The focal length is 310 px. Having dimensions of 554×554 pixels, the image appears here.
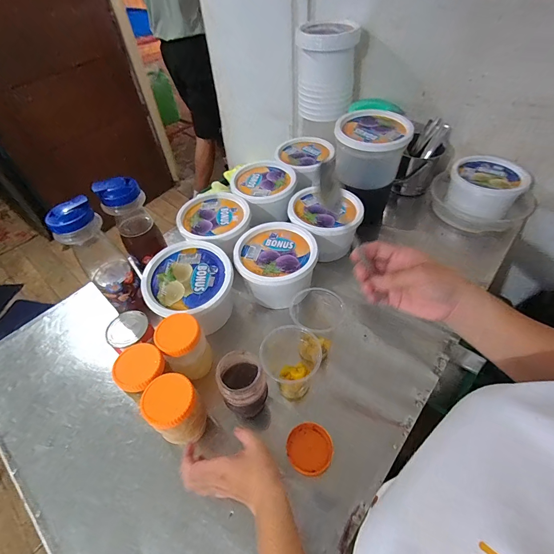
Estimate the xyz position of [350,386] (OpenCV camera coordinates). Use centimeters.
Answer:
(13.8, 20.7, 58.4)

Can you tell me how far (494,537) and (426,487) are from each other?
0.05 metres

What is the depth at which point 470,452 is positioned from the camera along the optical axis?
9.18 inches

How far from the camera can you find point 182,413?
42.3 cm

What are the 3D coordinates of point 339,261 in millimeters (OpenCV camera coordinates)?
(154, -39, 762)

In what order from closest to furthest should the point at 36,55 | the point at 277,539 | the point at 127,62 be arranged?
the point at 277,539 → the point at 36,55 → the point at 127,62

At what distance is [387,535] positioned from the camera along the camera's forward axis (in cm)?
21.6

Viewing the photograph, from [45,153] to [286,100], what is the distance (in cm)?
170.1

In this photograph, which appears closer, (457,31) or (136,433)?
(136,433)

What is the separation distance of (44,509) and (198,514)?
0.24 metres

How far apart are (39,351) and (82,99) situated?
2.08 m

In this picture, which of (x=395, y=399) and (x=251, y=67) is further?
(x=251, y=67)

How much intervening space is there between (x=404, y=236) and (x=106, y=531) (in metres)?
0.92

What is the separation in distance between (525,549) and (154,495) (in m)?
0.48

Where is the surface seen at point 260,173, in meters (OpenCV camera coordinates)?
(-0.046, -0.297, 0.882)

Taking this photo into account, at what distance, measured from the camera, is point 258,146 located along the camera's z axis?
65.52 inches

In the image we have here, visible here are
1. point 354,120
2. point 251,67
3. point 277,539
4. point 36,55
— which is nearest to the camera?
point 277,539

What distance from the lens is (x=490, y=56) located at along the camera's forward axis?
2.677ft

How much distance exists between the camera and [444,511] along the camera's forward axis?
205mm

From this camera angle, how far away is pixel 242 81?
1.35 metres

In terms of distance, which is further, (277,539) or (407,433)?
(407,433)

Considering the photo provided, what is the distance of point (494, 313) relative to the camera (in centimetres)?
34.4

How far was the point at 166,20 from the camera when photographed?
1623mm
